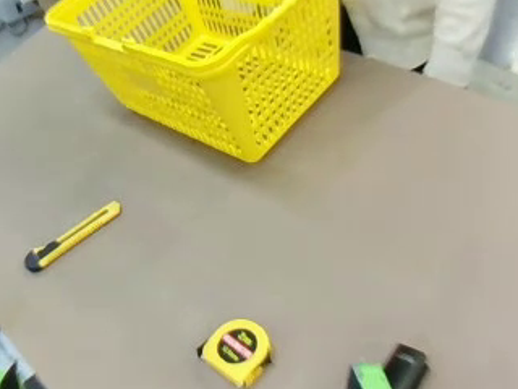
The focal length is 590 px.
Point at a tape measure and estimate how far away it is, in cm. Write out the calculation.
Location: (237, 350)
Edge pixels: (220, 373), (258, 325)
Apparent size = √((258 - 220)² + (373 - 325)²) = 61 px
True size ≈ 5.8 cm
Depth = focal length · true size / apparent size = 590 · 5.8 / 61 = 56.1 cm
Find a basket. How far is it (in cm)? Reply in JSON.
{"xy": [208, 26], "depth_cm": 91.2}
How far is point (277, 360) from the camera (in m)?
0.538
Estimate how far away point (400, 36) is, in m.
0.782
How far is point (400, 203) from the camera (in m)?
0.598
